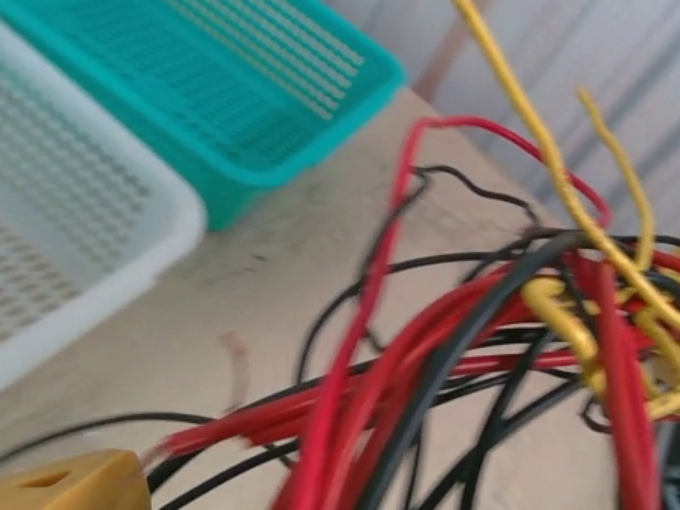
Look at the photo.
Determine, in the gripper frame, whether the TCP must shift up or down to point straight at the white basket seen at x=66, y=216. Down.
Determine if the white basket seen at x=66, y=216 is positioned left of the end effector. Yep
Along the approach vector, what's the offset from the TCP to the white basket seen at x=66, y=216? Roughly 11.3 in.
